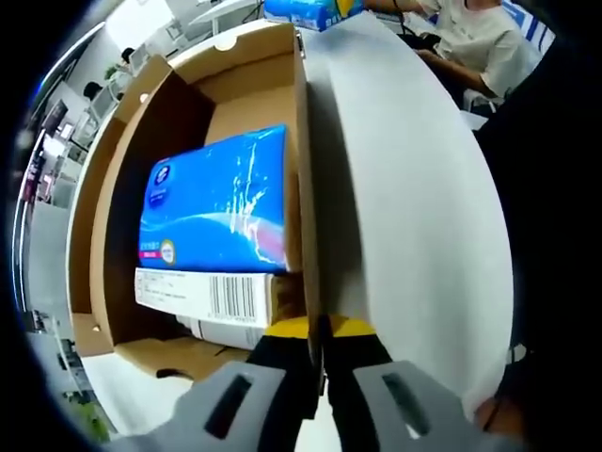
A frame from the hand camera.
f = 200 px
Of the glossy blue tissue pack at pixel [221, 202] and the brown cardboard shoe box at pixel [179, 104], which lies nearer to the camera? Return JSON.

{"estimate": "glossy blue tissue pack"}

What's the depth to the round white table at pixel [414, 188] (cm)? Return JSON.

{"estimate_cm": 16.1}

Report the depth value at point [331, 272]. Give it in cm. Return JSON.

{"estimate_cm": 15.5}

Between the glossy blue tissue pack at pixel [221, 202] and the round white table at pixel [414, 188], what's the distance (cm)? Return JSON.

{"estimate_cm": 15.7}

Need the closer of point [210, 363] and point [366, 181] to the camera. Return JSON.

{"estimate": "point [210, 363]"}

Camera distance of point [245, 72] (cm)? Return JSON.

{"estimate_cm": 17.2}

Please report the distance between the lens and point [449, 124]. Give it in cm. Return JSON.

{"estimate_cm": 17.2}

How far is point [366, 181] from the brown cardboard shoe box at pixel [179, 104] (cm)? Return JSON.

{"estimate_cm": 23.3}

